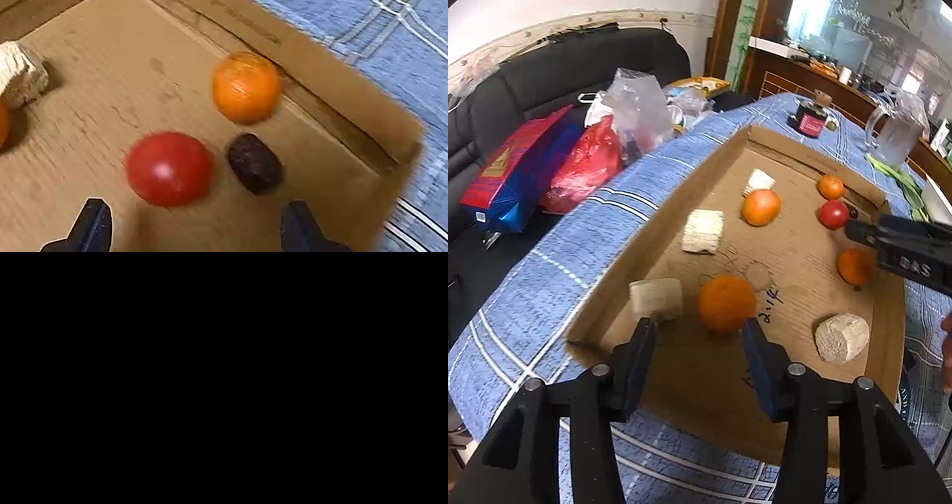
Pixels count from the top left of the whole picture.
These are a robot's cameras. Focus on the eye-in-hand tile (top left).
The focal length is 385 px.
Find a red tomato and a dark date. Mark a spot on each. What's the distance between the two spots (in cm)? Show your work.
Red tomato: pixel (169, 168), depth ≈ 13.7 cm
Dark date: pixel (253, 162), depth ≈ 15.1 cm
Difference across the image ≈ 3.3 cm
Depth difference = 15.1 - 13.7 = 1.4 cm
Distance = sqrt(difference across the image^2 + depth difference^2) = sqrt(3.3^2 + 1.4^2) = 3.6 cm
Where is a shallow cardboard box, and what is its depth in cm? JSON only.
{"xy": [262, 32], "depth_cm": 17.5}
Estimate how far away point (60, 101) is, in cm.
17.9
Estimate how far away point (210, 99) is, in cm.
18.5
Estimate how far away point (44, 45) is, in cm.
20.1
